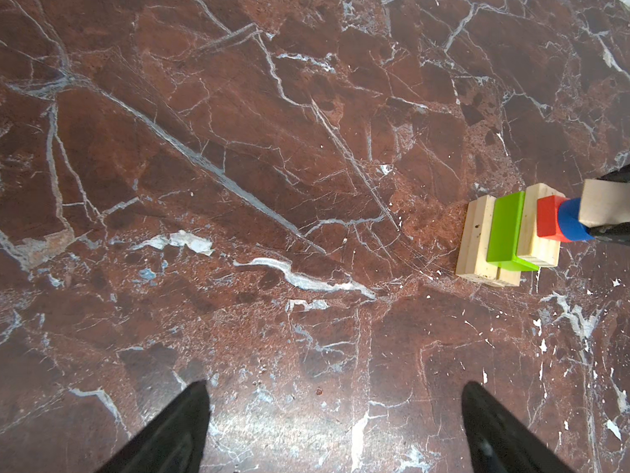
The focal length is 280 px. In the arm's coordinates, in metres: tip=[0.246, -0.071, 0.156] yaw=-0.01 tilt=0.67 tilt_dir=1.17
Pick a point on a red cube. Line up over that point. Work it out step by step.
Red cube: pixel (548, 231)
Spot straight below the gripper: (282, 332)
Error right in the image ≈ 0.191 m
Error up in the image ≈ 0.074 m
Image right, in the arm's axes = (cos(yaw), sin(yaw)) = (cos(-0.01), sin(-0.01)) = (1.000, -0.010)
Image up, in the arm's axes = (-sin(yaw), cos(yaw)) = (0.010, 1.000)
Move = error right × image right + error up × image up = 0.191 × (1.000, -0.010) + 0.074 × (0.010, 1.000) = (0.192, 0.072) m
Goal = tip + move = (0.246, -0.071) + (0.192, 0.072) = (0.438, 0.001) m
Distance to move = √(0.192² + 0.072²) = 0.205 m
Lined up before the move (within 0.02 m)? 0.205 ≥ 0.02, so no
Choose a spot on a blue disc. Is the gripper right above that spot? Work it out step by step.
Blue disc: pixel (573, 229)
Spot straight below the gripper: (282, 332)
Error right in the image ≈ 0.196 m
Error up in the image ≈ 0.073 m
Image right, in the arm's axes = (cos(yaw), sin(yaw)) = (cos(-0.01), sin(-0.01)) = (1.000, -0.010)
Image up, in the arm's axes = (-sin(yaw), cos(yaw)) = (0.010, 1.000)
Move = error right × image right + error up × image up = 0.196 × (1.000, -0.010) + 0.073 × (0.010, 1.000) = (0.197, 0.071) m
Goal = tip + move = (0.246, -0.071) + (0.197, 0.071) = (0.443, 0.000) m
Distance to move = √(0.197² + 0.071²) = 0.209 m
Lined up (within 0.02 m)? 0.209 ≥ 0.02, so no
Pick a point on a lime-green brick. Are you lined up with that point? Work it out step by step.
Lime-green brick: pixel (501, 255)
Spot straight below the gripper: (282, 332)
Error right in the image ≈ 0.183 m
Error up in the image ≈ 0.059 m
Image right, in the arm's axes = (cos(yaw), sin(yaw)) = (cos(-0.01), sin(-0.01)) = (1.000, -0.010)
Image up, in the arm's axes = (-sin(yaw), cos(yaw)) = (0.010, 1.000)
Move = error right × image right + error up × image up = 0.183 × (1.000, -0.010) + 0.059 × (0.010, 1.000) = (0.184, 0.057) m
Goal = tip + move = (0.246, -0.071) + (0.184, 0.057) = (0.430, -0.014) m
Distance to move = √(0.184² + 0.057²) = 0.193 m
Lined up (within 0.02 m)? 0.193 ≥ 0.02, so no
